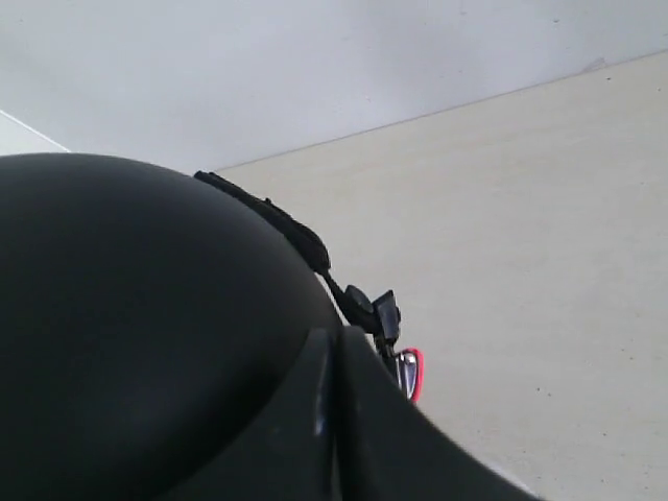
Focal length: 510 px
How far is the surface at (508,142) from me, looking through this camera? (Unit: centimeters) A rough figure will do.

52 centimeters.

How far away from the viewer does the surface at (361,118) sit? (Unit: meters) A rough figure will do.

0.63 meters.

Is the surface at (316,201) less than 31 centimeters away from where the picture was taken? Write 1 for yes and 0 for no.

0

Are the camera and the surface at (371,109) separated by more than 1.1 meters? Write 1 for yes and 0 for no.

0

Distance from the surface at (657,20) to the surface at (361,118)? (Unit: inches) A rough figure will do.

12 inches.

